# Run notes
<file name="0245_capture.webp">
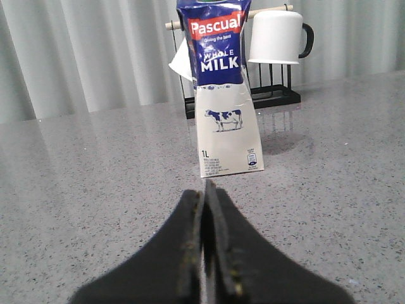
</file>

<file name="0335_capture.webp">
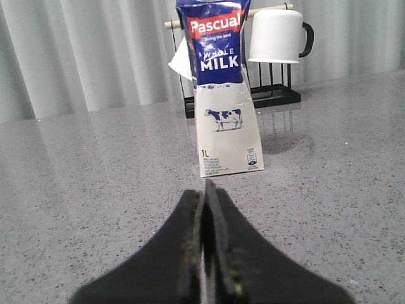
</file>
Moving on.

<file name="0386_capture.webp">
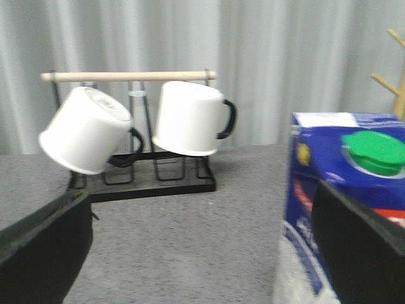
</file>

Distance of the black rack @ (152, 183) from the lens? 506mm
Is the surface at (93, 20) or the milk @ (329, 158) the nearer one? The milk @ (329, 158)
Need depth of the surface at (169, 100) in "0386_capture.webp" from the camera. 411mm
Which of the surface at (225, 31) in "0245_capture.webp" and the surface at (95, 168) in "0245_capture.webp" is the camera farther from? The surface at (95, 168) in "0245_capture.webp"
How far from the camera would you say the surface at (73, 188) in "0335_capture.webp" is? 383mm
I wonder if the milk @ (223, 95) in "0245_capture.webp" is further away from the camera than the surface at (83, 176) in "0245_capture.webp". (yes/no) No
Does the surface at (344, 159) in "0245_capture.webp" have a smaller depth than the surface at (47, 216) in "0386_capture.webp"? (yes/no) No
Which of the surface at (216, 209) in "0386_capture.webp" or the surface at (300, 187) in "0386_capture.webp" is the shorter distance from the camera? The surface at (300, 187) in "0386_capture.webp"
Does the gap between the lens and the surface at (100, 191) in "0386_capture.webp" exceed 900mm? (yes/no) No
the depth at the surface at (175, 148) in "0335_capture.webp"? 470mm
